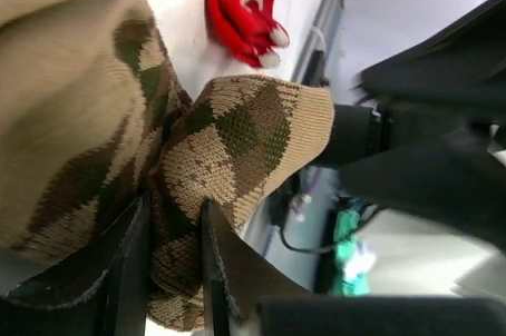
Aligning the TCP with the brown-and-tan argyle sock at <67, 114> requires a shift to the left.
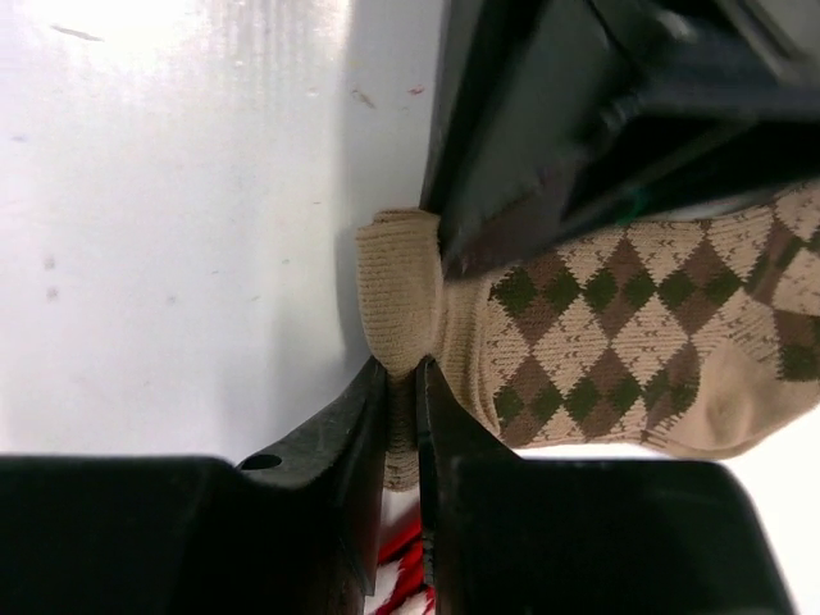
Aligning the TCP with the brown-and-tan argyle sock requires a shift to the right.
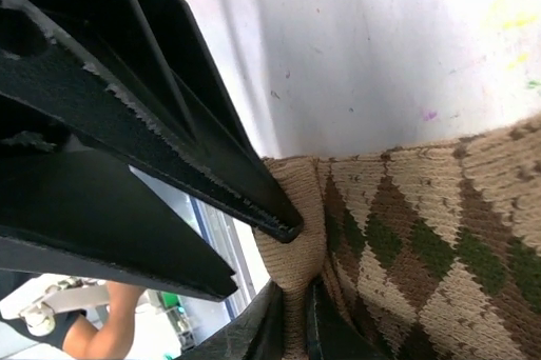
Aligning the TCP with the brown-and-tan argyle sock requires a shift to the right.
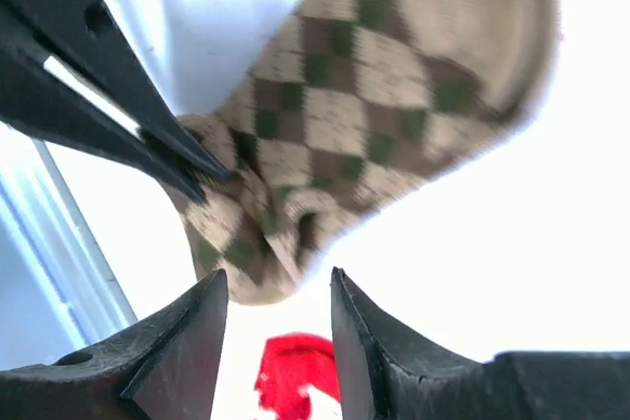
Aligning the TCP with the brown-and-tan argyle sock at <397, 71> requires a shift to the right.
